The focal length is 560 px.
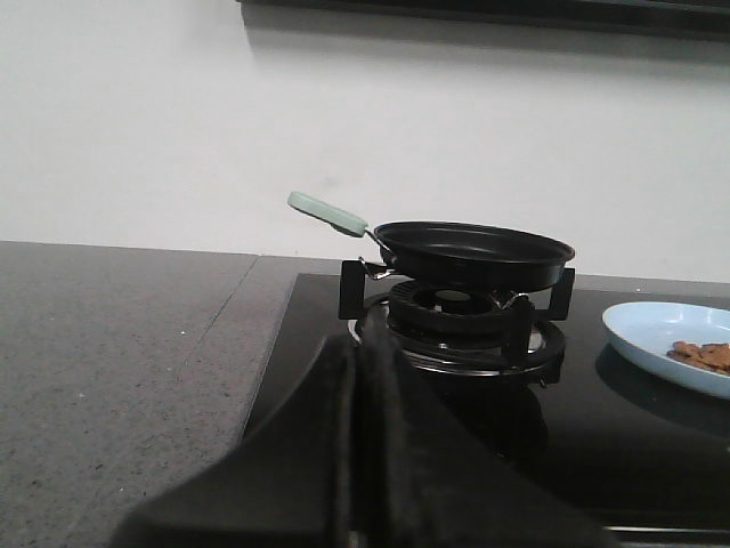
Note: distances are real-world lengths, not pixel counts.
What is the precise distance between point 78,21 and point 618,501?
0.717m

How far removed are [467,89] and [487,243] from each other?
0.256 metres

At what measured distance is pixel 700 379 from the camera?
0.390 meters

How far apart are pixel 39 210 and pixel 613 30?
29.38 inches

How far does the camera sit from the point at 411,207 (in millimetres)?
737

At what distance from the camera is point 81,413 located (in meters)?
0.334

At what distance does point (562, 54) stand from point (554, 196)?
177 millimetres

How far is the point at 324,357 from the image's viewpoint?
0.103m

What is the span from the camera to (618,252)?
765mm

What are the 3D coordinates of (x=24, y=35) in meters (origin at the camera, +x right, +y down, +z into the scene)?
(-0.402, -0.250, 0.664)

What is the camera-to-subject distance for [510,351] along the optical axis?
408 mm

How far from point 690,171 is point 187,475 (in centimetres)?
72.1

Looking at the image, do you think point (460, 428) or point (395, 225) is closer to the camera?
point (460, 428)

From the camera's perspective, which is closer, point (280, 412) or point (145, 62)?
point (280, 412)

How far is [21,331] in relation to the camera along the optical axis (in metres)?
0.449

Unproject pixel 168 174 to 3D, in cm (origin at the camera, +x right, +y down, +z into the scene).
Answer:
(-25.1, -9.5, 71.3)

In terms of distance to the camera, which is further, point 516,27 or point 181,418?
point 516,27

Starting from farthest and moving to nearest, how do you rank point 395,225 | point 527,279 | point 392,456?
point 395,225, point 527,279, point 392,456

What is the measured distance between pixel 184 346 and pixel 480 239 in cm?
28.5

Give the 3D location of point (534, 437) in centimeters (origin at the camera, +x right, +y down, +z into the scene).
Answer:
(9.9, 11.1, 33.0)

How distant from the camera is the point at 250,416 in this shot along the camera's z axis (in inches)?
13.30

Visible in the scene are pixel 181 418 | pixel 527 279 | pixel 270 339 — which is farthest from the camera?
pixel 270 339

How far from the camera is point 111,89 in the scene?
0.684 m
